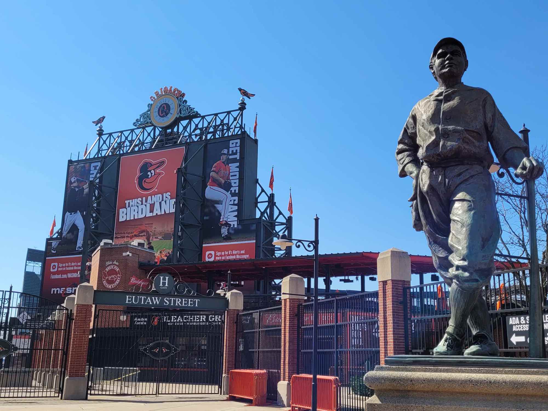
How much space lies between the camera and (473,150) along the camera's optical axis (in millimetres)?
4328

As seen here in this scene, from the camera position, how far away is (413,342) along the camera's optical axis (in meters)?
11.9

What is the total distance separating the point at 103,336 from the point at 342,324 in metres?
11.8

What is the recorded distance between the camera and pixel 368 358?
13.0 m

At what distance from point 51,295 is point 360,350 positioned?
40246mm

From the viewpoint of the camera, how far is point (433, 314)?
36.9 feet

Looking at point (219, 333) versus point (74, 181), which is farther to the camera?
point (74, 181)

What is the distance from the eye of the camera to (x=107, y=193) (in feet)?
161

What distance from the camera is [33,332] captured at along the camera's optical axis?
1944 centimetres

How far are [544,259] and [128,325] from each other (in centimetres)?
2274

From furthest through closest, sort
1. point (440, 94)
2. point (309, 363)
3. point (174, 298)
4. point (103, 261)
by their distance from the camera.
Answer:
point (103, 261) → point (174, 298) → point (309, 363) → point (440, 94)

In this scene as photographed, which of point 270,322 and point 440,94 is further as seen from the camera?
point 270,322

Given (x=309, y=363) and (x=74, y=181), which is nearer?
(x=309, y=363)

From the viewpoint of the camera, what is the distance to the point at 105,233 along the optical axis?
47250mm

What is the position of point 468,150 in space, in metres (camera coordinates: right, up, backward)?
(1.50, 0.42, -4.32)

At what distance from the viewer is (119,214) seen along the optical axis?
155 ft

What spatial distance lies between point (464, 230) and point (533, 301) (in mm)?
732

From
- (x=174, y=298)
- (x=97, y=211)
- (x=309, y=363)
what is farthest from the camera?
(x=97, y=211)

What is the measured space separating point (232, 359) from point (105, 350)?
186 inches

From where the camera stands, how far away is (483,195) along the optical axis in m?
4.16

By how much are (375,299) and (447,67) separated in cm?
931

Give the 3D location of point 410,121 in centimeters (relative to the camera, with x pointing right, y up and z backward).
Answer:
(117, 73, -483)

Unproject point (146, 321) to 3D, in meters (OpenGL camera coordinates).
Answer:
(-6.67, -6.07, -29.41)
